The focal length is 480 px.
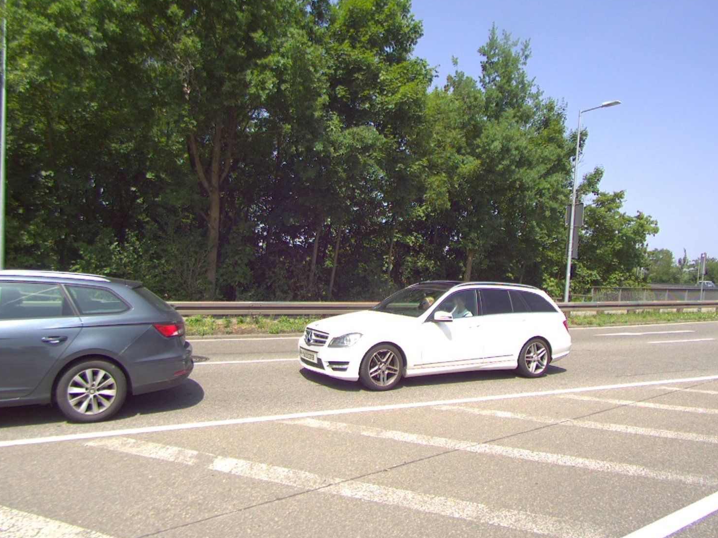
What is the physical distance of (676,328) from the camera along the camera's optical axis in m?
16.1

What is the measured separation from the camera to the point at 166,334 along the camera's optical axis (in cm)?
514

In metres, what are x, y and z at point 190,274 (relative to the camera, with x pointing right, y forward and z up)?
(-5.47, 15.30, -0.18)

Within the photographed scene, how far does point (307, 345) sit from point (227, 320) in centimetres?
592

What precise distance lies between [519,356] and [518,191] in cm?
1618

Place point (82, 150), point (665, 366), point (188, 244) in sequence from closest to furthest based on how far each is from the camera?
point (665, 366)
point (188, 244)
point (82, 150)

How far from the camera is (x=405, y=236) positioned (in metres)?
22.7

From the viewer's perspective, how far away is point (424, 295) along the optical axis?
821 cm

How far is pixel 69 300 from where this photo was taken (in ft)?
15.5

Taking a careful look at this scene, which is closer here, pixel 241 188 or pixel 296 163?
pixel 296 163

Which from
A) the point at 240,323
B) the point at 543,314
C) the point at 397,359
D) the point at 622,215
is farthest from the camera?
the point at 622,215

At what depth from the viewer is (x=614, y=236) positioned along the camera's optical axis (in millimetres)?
25920

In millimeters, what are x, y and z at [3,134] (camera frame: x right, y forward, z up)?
(-9579, 12398, 3486)

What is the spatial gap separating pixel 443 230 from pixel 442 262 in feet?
5.42

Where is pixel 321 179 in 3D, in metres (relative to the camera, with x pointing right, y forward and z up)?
(-1.12, 13.89, 2.48)

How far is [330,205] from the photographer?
15.5m

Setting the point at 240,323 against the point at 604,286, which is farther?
the point at 604,286

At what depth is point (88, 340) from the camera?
4.54 meters

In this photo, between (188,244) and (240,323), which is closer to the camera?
(240,323)

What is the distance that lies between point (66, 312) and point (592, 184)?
24.4 m

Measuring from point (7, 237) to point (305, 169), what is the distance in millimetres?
8725

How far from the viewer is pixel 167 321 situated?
5144 millimetres

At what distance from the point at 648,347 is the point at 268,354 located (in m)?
8.48
